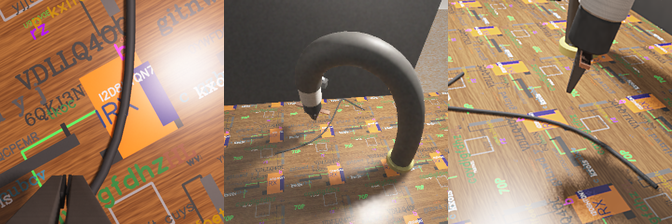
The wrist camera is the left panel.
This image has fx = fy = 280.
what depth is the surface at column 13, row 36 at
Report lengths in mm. Somewhere near 197 mm.
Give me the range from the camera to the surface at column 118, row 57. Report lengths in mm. About 202 mm from the camera.
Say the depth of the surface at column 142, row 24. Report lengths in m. About 0.202 m.
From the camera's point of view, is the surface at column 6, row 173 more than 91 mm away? yep
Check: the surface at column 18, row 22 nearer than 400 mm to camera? yep
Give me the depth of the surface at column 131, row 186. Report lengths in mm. 204 mm from the camera.
